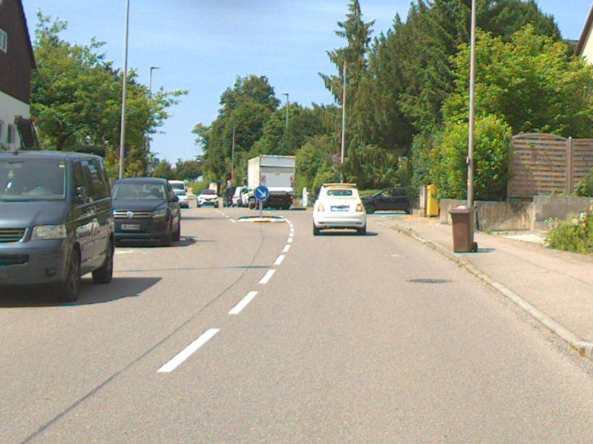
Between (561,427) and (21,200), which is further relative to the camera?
(21,200)

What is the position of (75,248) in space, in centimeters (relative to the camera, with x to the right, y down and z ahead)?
(-292, 34, 1641)

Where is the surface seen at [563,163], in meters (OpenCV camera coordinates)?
(8.24, -1.72, 36.34)

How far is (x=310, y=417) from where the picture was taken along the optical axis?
26.3 ft

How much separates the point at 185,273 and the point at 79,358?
10383mm

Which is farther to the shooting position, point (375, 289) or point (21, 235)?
point (375, 289)

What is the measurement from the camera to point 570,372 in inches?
382

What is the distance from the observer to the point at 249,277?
65.9 ft

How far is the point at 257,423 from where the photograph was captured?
306 inches

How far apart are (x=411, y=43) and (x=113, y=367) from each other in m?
45.0

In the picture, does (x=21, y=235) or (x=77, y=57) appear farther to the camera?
(x=77, y=57)

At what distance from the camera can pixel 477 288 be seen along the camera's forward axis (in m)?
17.8

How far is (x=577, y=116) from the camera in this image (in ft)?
137

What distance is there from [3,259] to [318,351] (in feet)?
19.3

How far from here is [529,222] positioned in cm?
3589

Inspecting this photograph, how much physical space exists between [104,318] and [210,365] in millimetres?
4073

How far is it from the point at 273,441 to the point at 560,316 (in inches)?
273

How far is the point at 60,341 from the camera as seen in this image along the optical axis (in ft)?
39.5

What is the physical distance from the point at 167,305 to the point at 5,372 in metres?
5.40

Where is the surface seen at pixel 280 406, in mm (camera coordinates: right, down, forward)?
(-99, 1212, 8322)

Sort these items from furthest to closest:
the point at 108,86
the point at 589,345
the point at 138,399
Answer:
the point at 108,86, the point at 589,345, the point at 138,399

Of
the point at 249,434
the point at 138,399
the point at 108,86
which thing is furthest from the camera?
the point at 108,86

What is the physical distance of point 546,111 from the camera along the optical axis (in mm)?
41501
